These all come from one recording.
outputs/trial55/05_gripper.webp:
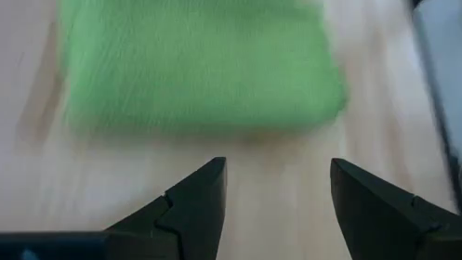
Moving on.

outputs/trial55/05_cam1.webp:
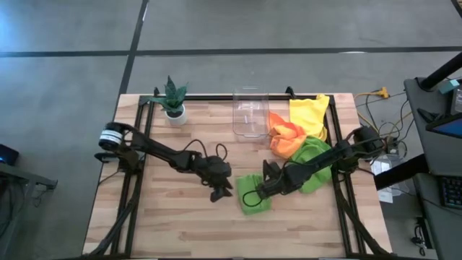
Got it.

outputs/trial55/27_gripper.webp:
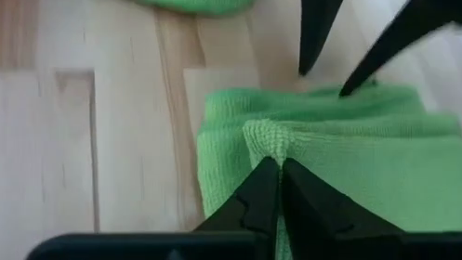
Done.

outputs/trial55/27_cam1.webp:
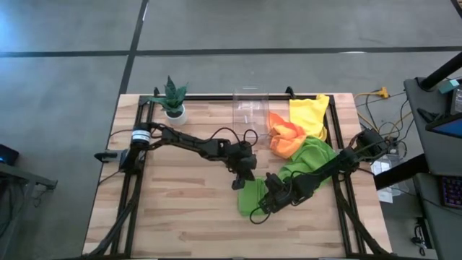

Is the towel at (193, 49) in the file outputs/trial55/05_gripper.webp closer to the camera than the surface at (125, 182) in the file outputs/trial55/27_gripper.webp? Nope.
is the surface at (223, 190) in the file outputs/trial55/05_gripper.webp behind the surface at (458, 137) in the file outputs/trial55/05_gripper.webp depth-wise Nope.
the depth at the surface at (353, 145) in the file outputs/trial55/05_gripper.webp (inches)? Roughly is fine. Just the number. 8
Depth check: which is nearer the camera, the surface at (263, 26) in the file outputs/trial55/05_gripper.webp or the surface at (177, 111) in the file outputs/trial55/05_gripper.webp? surface at (177, 111) in the file outputs/trial55/05_gripper.webp
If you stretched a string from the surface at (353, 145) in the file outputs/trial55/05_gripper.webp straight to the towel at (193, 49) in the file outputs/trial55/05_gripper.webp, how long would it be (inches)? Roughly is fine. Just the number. 5
